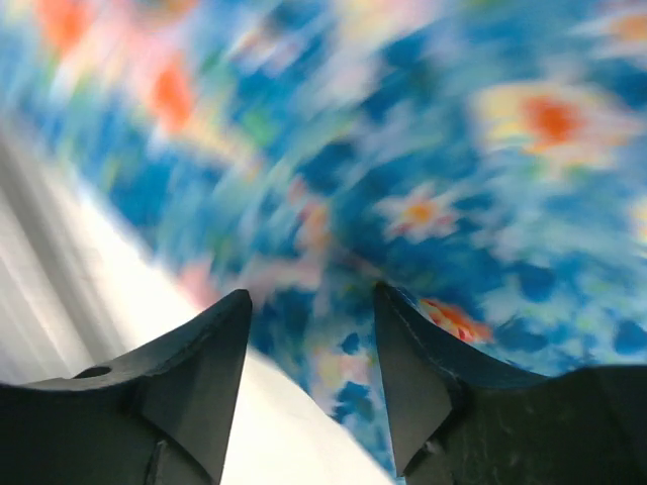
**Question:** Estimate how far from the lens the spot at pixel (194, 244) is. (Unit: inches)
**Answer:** I'd say 6.1in.

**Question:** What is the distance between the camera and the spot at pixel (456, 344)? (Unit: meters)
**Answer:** Approximately 0.090m.

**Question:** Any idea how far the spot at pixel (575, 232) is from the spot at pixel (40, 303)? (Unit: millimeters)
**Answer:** About 235mm apart.

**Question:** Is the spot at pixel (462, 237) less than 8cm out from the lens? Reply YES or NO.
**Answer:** NO.

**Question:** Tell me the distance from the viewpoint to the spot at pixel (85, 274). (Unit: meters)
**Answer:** The spot at pixel (85, 274) sits about 0.181m away.

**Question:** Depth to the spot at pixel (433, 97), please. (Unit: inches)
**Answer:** Roughly 4.4in.

